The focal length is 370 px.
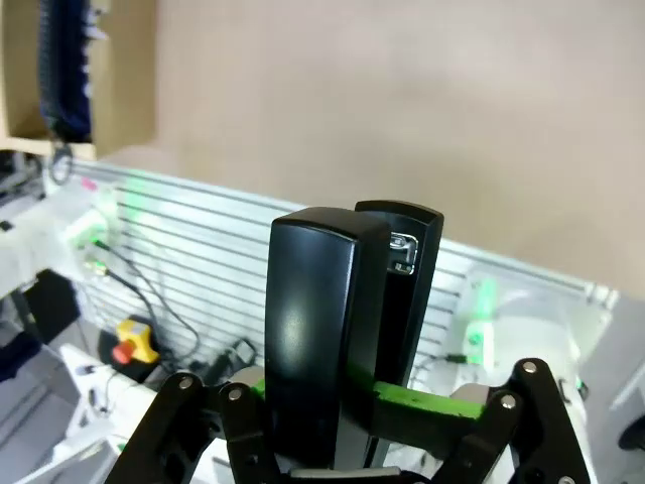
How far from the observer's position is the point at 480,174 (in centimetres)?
27.3

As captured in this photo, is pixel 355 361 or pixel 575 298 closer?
pixel 355 361

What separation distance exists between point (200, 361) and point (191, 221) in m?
0.321

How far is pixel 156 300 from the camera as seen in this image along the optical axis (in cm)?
67.1

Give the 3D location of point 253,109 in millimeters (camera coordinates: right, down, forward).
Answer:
(-60, -121, 302)

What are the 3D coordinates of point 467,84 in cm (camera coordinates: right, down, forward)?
(10.8, -12.4, 24.4)

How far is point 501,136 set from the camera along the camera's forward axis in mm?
254

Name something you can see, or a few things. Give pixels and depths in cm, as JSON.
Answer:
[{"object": "pouch", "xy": [66, 50], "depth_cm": 23.9}, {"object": "stapler", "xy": [348, 323], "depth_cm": 8.8}]

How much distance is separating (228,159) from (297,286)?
0.888 feet

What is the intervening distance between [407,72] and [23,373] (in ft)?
12.610

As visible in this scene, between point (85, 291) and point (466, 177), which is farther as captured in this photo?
point (85, 291)

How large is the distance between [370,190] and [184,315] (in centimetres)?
50.1

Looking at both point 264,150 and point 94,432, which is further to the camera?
point 94,432

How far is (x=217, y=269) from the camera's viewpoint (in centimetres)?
58.8

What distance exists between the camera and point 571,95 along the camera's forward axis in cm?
22.0

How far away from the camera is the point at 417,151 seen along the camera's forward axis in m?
0.280

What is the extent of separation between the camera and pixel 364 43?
25.2 cm

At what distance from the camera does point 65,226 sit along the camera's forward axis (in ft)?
1.757
